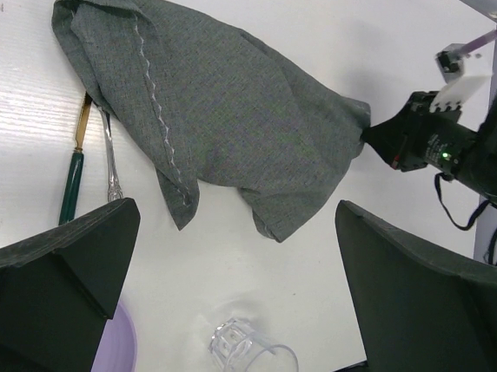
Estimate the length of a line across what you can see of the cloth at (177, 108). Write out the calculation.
Actual size ≈ 37.2 cm
Endpoints: (57, 36), (327, 199)
Size in pixels = √((327 - 57)² + (199 - 36)²) = 315 px
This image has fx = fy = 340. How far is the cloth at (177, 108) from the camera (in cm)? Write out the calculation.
Distance from the camera = focal length × actual size / size in pixels = 340 × 37.2 / 315 = 40.2 cm
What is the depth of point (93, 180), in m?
0.351
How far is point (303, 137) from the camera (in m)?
0.435
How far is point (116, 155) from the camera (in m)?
0.361
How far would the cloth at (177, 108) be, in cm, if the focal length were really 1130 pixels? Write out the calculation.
Distance from the camera = focal length × actual size / size in pixels = 1130 × 37.2 / 315 = 133.4 cm
